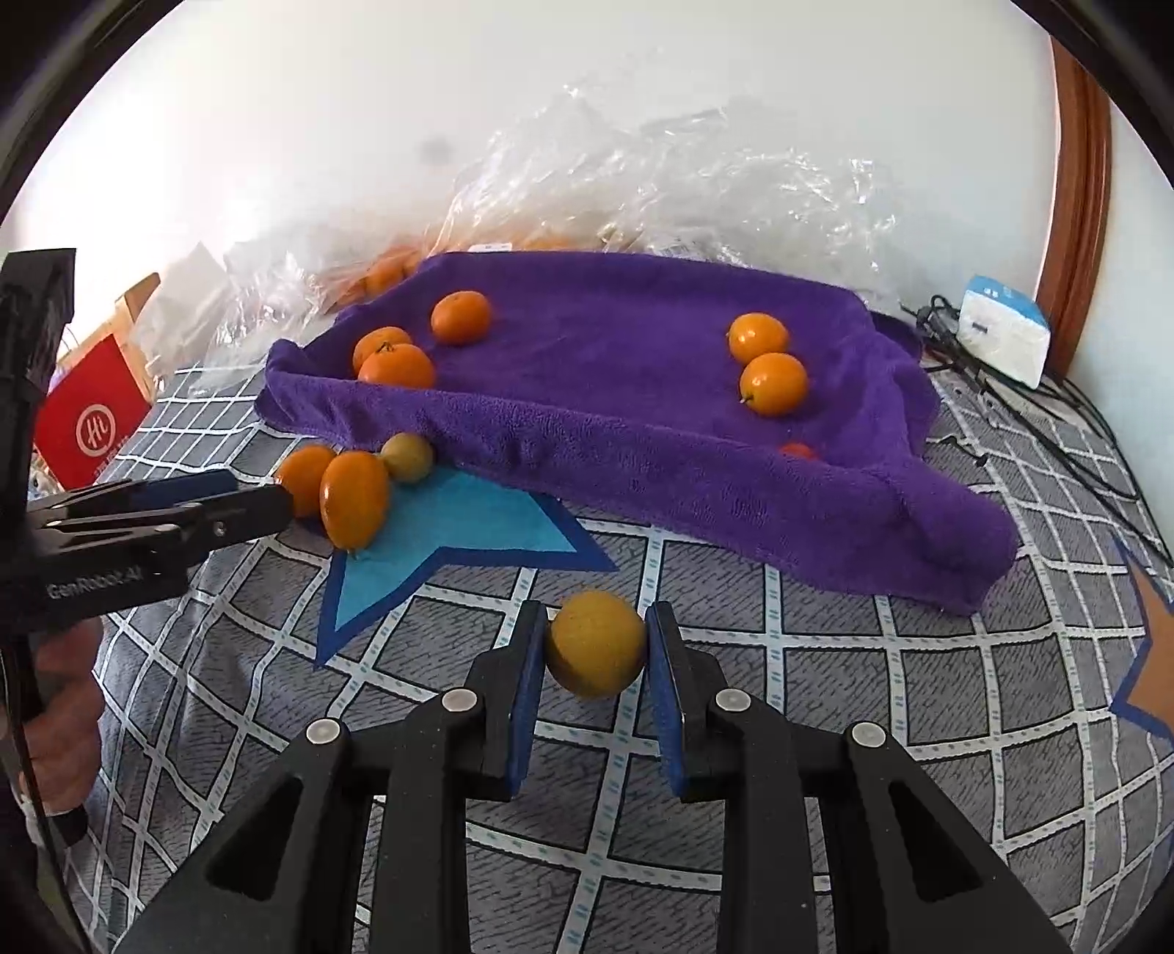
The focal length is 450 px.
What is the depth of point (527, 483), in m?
0.181
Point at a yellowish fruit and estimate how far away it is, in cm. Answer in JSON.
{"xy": [596, 654], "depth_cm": 10.2}
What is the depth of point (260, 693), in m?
0.118
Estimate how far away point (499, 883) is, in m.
0.083
